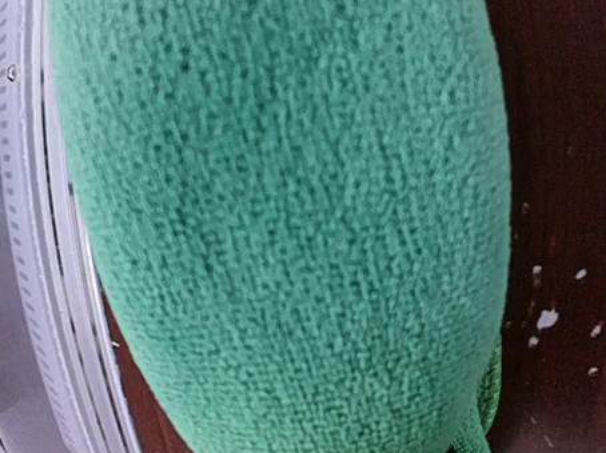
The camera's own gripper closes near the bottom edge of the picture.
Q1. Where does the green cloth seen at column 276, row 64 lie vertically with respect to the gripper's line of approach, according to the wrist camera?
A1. 81 mm up.

